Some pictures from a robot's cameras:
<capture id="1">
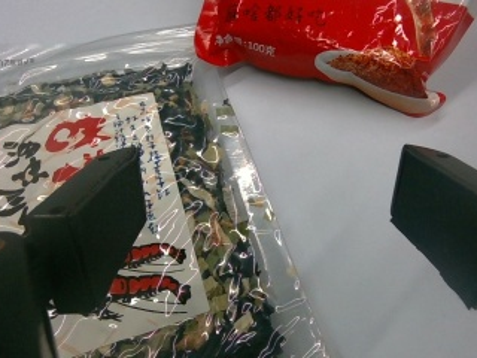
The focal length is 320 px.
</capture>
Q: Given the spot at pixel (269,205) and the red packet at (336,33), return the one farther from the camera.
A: red packet at (336,33)
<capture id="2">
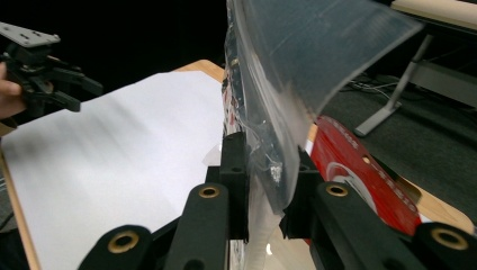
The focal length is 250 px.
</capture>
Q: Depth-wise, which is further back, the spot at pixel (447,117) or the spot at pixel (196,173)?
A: spot at pixel (447,117)
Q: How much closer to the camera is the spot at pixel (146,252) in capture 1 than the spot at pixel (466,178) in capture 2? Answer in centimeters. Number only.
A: 116.3
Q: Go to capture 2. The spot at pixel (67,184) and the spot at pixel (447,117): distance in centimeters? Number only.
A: 211.9
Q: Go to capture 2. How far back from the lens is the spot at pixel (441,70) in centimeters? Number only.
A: 137.2
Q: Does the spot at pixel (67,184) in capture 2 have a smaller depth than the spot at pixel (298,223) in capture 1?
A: no
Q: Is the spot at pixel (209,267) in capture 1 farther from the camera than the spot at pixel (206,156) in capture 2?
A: no
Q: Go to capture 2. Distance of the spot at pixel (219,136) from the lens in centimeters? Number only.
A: 54.6
